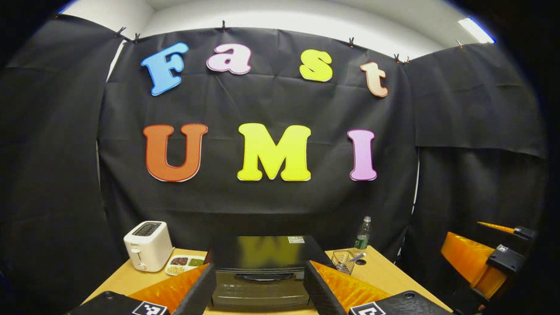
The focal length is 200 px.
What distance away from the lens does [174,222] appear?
28.11 inches

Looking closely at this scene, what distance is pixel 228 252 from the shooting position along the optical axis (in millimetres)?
396

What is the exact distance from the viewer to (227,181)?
0.796 meters

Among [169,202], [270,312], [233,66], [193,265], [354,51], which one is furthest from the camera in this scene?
[354,51]

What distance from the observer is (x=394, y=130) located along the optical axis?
2.945 ft

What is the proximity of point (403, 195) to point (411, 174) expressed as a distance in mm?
143

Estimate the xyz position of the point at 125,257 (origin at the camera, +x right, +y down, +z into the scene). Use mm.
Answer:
(-764, 528, 601)

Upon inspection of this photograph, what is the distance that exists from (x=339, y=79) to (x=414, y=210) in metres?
0.908

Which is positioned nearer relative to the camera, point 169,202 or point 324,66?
point 169,202

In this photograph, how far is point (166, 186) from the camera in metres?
0.728

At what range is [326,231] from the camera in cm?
83.2

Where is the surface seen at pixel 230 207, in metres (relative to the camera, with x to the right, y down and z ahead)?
(-0.211, 0.240, 0.782)

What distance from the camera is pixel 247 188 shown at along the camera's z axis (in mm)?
806

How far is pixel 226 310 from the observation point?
32.9cm

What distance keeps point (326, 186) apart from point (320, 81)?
59.7 centimetres

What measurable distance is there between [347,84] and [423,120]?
477mm

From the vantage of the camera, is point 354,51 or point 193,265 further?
point 354,51

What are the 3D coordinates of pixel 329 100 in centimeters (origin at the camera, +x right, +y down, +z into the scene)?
(24.7, -32.7, 91.4)

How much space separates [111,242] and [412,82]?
6.193 feet

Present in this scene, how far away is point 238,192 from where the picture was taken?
2.618 ft

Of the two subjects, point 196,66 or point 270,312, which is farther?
point 196,66

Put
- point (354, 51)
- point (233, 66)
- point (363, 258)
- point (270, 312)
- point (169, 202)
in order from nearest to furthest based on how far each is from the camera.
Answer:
point (270, 312) → point (363, 258) → point (169, 202) → point (233, 66) → point (354, 51)

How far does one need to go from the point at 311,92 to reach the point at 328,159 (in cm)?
37.7
